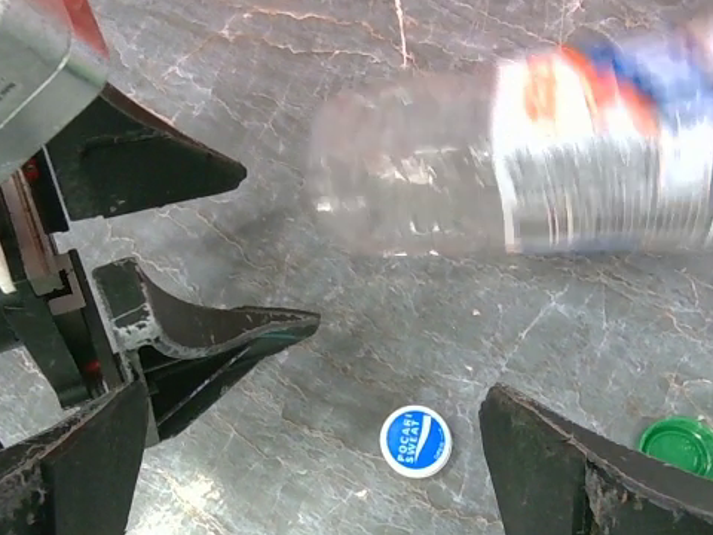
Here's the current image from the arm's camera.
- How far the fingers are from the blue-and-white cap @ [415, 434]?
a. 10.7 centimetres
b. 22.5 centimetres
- a.
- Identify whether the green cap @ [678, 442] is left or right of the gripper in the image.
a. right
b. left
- a.
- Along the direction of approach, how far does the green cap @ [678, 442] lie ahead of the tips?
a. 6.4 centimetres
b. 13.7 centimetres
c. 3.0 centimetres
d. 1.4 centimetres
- c.
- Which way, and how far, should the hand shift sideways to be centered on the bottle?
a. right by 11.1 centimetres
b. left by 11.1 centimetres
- a.
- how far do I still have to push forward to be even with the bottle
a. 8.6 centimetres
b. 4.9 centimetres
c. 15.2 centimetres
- a.
